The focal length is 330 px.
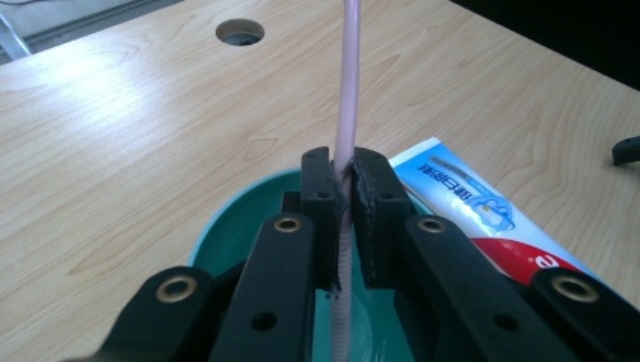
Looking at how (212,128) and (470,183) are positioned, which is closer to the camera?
(470,183)

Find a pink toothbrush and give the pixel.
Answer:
(347, 113)

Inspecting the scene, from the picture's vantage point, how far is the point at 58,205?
0.207 meters

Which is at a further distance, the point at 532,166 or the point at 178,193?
the point at 532,166

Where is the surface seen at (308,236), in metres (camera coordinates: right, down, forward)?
(-0.002, 0.012, 0.072)

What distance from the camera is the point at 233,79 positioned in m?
0.288

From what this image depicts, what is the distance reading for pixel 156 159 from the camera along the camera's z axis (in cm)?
23.4

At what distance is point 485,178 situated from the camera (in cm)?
25.3

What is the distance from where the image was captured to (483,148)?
0.271m

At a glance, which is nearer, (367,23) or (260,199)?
(260,199)

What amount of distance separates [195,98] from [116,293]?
0.521 ft

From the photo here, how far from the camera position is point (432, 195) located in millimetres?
217

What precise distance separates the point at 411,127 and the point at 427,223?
21.3 cm

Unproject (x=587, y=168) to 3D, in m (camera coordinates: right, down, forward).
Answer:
(0.226, -0.010, 0.271)

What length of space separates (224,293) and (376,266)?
3.8cm

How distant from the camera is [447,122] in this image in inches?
11.18

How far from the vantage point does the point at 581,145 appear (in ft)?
0.937

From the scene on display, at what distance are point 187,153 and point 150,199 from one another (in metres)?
0.044
